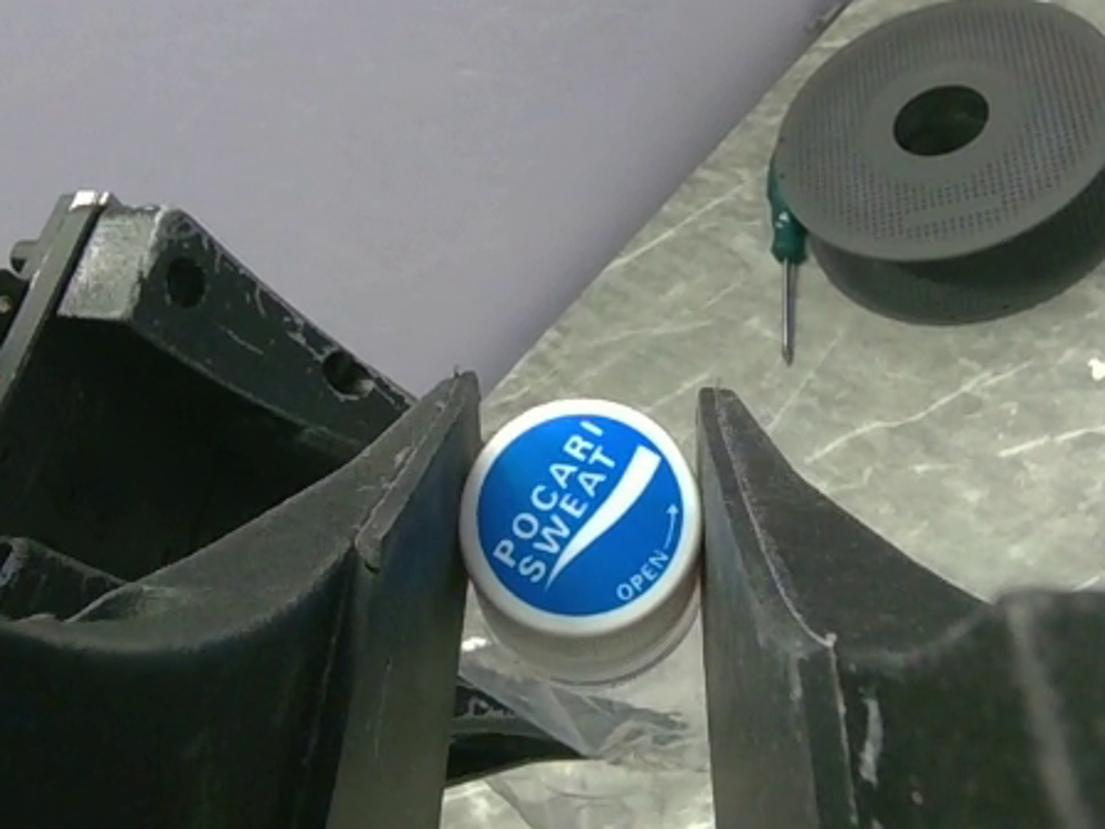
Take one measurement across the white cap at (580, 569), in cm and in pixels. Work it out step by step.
Actual size ≈ 3.3 cm
Opposite edges: (580, 400), (580, 682)
Size in the image = 682 − 400 = 282 px
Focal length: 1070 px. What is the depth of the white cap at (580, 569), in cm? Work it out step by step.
Distance = focal length × actual size / size in the image = 1070 × 3.3 / 282 = 12.5 cm
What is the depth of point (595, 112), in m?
0.736
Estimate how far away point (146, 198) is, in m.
0.572
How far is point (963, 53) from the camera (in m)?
0.634
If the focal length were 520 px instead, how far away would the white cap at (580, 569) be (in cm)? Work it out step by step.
Distance = focal length × actual size / size in the image = 520 × 3.3 / 282 = 6.1 cm
